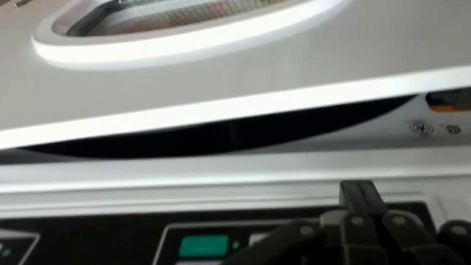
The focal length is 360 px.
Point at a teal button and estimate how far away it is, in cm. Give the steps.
Location: (204, 245)
Endpoints: (179, 247), (229, 245)
Size in the image = √((229 - 179)² + (247 - 245)²) = 50 px
True size ≈ 2.5 cm
Depth = focal length · true size / size in the image = 360 · 2.5 / 50 = 18.0 cm
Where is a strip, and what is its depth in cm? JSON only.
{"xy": [88, 263], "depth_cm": 18.0}
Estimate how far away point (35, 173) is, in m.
0.231
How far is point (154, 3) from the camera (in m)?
0.477
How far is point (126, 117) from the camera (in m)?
0.228
